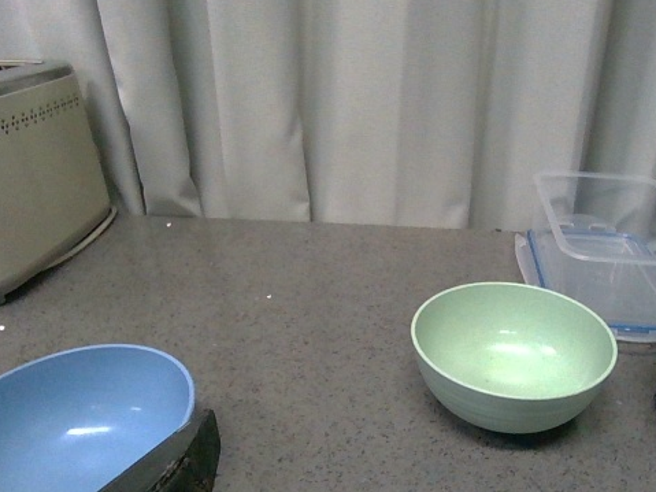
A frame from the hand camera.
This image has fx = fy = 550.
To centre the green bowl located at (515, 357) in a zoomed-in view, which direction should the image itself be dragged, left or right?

Left.

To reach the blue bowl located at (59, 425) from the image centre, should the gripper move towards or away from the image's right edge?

Away from.

